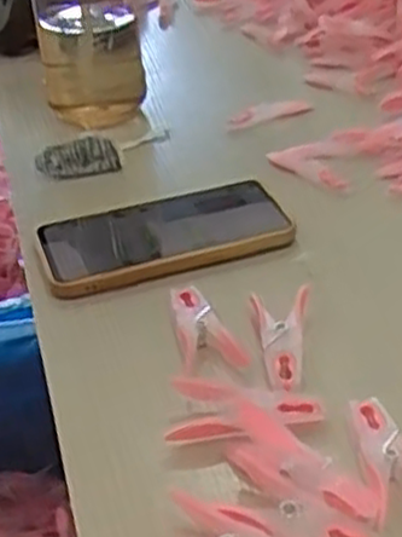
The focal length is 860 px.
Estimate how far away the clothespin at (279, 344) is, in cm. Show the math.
Edges: (301, 285), (292, 390)
Real size: about 5.7 cm
Size in the image = sqrt((301 - 292)^2 + (390 - 285)^2) = 105 px
Distance = focal length * real size / size in the image = 860 * 5.7 / 105 = 46.7 cm
